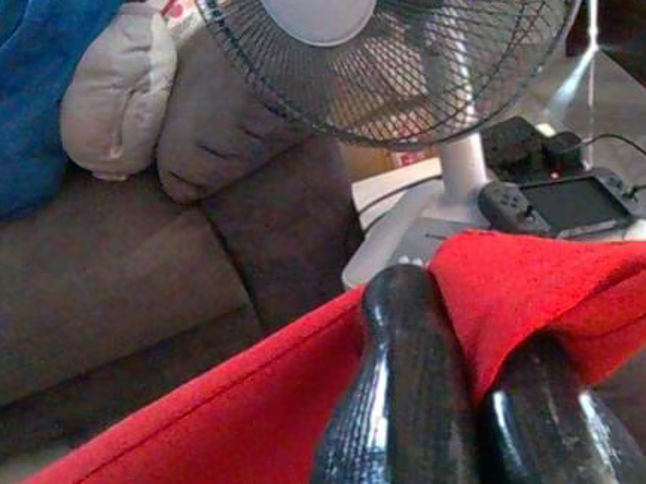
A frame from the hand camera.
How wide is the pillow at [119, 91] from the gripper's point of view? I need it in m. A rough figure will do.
0.12 metres
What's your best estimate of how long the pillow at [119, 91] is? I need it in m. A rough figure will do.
0.25 metres
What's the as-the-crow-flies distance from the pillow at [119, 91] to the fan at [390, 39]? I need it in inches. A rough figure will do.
19 inches
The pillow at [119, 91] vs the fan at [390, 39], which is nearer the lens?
the fan
